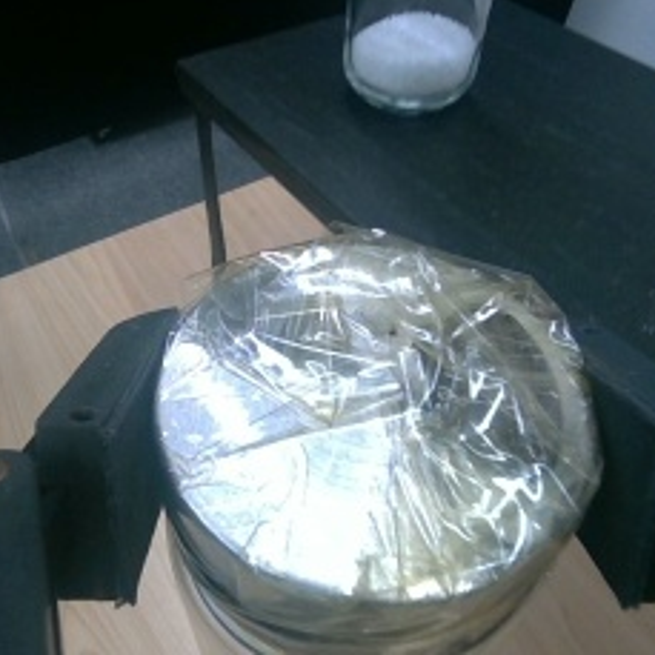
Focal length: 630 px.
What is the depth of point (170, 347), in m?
0.088
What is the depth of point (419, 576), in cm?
6.6
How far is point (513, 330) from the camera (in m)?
0.088
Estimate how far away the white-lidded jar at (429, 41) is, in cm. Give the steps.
True size: about 5.9 cm
Endpoints: (344, 41), (481, 41)
Apparent size = 481 - 344 = 137 px
Depth = focal length * true size / apparent size = 630 * 5.9 / 137 = 27.1 cm
